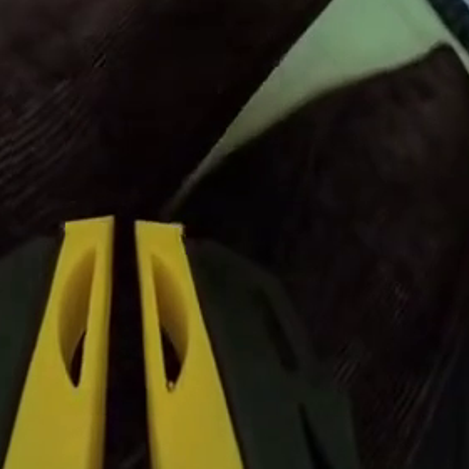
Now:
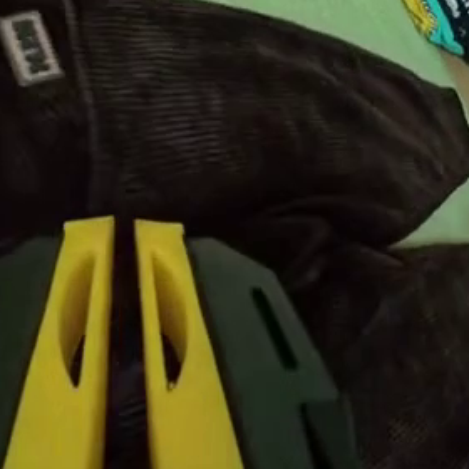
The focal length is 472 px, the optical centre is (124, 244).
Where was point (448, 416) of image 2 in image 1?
[395, 303]
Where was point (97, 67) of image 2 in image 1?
out of view
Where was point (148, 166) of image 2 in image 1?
out of view
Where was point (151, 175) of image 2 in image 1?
out of view
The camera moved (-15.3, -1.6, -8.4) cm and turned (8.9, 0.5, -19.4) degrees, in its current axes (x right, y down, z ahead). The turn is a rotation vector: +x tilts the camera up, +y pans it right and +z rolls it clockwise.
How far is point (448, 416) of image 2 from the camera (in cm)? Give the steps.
In image 1: (395, 303)
Lens distortion: too large to triangulate
Estimated depth: about 37.1 cm
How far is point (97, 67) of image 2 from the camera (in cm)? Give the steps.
In image 1: out of view, so can't triangulate
Estimated depth: about 28.8 cm
